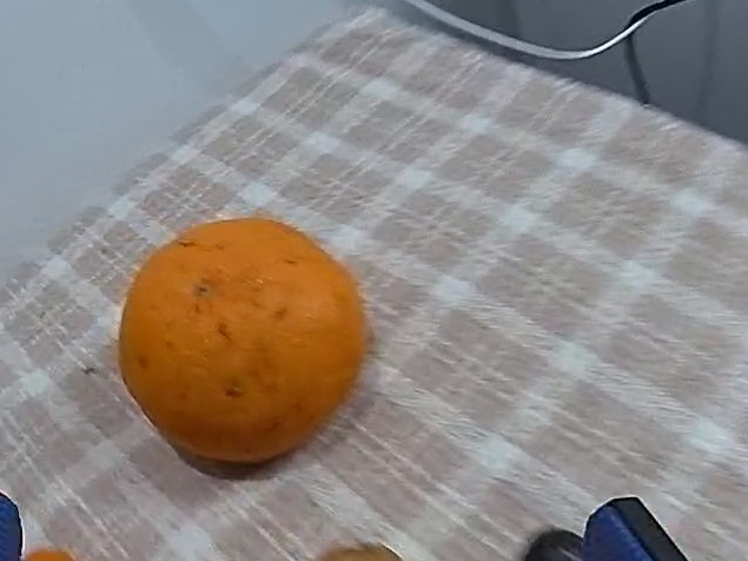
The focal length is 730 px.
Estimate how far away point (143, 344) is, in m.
0.20
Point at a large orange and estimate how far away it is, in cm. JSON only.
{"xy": [242, 323], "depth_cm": 18.9}
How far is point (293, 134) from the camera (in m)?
0.31
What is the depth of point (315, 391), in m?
0.19
